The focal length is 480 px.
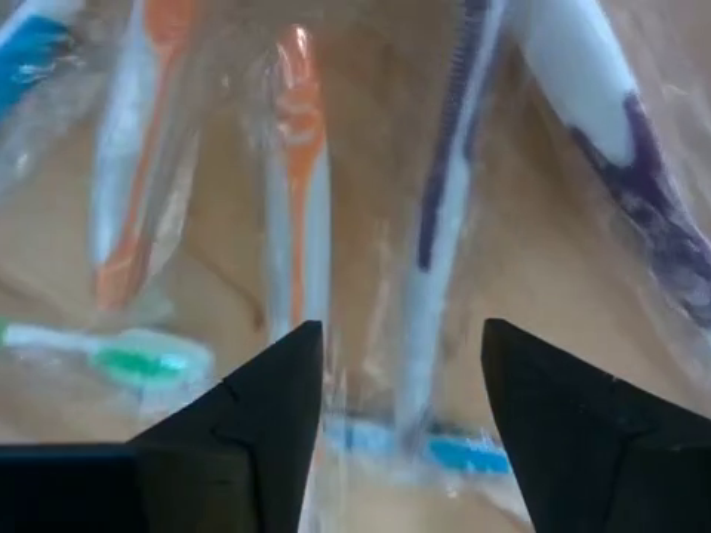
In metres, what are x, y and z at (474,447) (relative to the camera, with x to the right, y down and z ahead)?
(0.035, 0.053, 0.140)

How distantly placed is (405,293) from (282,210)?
3.6 cm

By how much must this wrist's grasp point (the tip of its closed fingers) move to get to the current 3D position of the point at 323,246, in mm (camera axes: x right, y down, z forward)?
(-21, -22, 5)

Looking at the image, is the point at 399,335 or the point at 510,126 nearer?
the point at 510,126

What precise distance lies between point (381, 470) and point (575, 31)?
13.0cm

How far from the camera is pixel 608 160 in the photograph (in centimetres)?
9.1

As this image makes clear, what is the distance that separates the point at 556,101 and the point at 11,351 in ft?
0.544

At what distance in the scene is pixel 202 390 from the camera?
0.462 feet

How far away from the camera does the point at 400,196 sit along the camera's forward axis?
10.5 cm

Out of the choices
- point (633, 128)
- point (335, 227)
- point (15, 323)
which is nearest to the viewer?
point (633, 128)

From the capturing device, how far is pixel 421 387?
13.3cm

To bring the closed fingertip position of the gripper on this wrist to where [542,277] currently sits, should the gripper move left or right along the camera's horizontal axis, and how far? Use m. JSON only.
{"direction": "right", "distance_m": 0.030}

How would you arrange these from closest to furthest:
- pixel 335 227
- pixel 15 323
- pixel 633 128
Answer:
pixel 633 128
pixel 335 227
pixel 15 323

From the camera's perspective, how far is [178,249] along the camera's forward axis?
12.0 cm

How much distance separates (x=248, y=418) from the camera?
2.51 inches

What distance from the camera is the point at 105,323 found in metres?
0.135

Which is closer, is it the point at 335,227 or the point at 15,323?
the point at 335,227

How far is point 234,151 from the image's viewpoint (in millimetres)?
104

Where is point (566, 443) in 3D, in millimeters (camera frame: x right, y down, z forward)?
(32, 27, 73)

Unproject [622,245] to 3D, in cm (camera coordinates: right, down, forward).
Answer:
(5.8, -0.5, 10.3)

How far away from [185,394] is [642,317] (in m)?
0.124

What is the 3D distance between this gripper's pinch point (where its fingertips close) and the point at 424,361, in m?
0.021

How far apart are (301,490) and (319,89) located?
7.6cm

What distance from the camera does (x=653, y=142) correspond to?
8.8cm

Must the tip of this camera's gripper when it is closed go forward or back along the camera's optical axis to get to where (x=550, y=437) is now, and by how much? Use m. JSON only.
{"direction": "back", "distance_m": 0.032}

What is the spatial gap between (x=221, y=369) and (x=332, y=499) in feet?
0.207

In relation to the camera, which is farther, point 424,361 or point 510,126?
point 424,361
